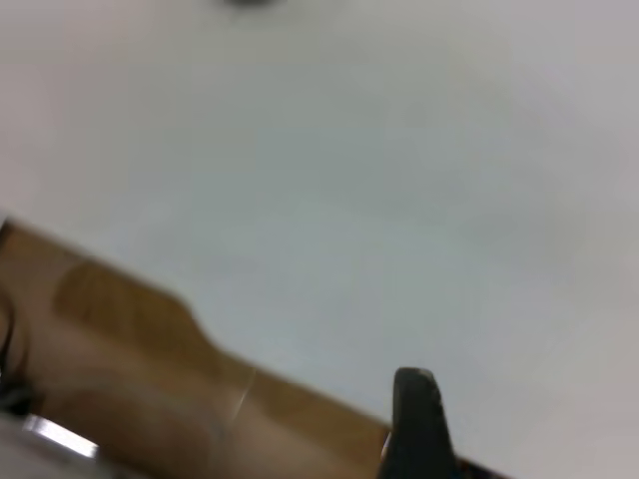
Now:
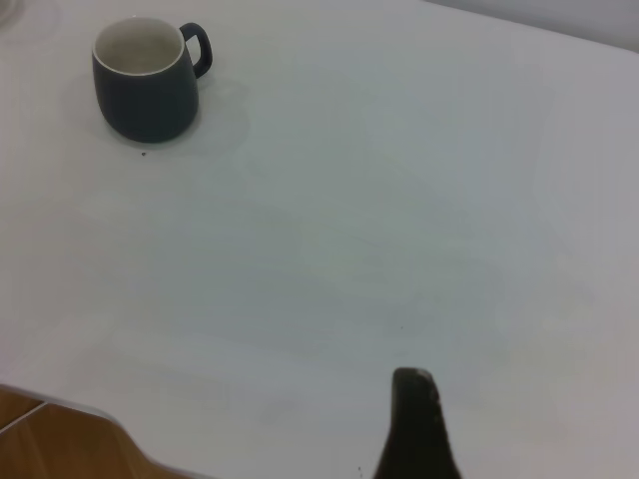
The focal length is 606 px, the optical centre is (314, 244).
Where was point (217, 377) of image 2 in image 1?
[280, 271]
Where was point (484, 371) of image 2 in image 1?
[551, 304]
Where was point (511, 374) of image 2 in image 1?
[579, 311]
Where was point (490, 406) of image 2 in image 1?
[549, 339]
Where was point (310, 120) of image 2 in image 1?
out of view
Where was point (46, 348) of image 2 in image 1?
[122, 219]
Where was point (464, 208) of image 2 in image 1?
[569, 121]
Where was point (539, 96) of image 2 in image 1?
out of view
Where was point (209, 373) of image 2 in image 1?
[273, 266]
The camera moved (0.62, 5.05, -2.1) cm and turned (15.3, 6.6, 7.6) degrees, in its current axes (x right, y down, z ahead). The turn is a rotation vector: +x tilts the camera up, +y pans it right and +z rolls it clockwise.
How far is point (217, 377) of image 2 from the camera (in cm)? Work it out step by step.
Same point in image 1: (280, 271)
Lens distortion: small
With the camera's turn undone = (280, 271) rotated by (-15.3, -6.6, -7.6) degrees = (221, 450)
Disparity in y = 450 - 377 = 73 px
Pixels from centre = 450 - 244 = 206 px
Depth = (focal length × move down - pixels from centre × move ahead) / disparity = (606 × 5.05 - 206 × (-2.1)) / 73 = (3060.3 - (-432.6)) / 73 = 3492.9 / 73 = 47.8 cm
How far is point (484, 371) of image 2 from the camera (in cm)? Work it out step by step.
Same point in image 1: (551, 304)
Lens distortion: small
With the camera's turn undone = (551, 304) rotated by (-15.3, -6.6, -7.6) degrees = (501, 441)
Disparity in y = 441 - 371 = 70 px
Pixels from centre = 441 - 244 = 197 px
Depth = (focal length × move down - pixels from centre × move ahead) / disparity = (606 × 5.05 - 197 × (-2.1)) / 70 = (3060.3 - (-413.7)) / 70 = 3474 / 70 = 49.6 cm
